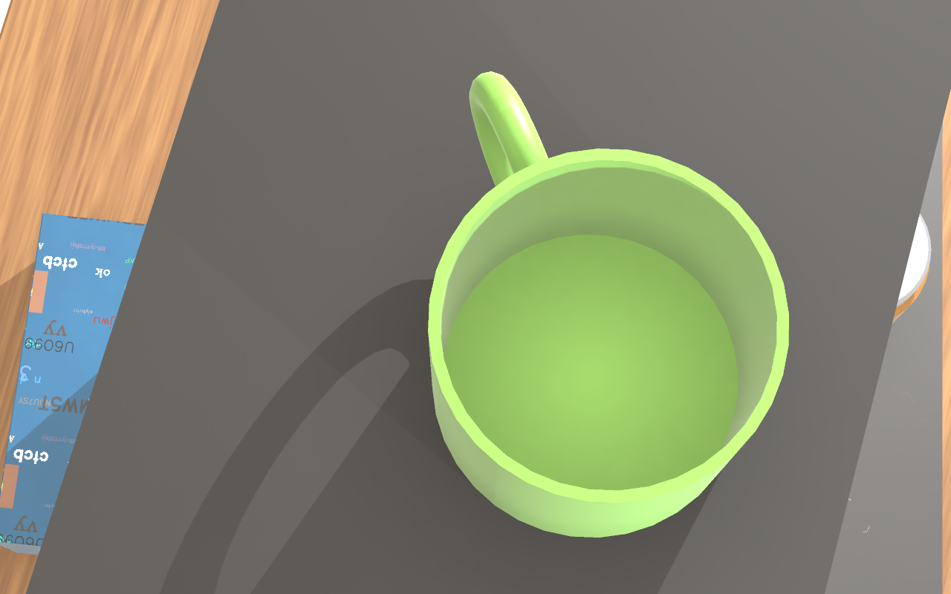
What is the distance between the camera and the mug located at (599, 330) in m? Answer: 0.63 meters
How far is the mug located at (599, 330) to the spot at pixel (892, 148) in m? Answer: 0.10 meters
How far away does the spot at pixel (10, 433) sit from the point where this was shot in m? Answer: 1.23 meters
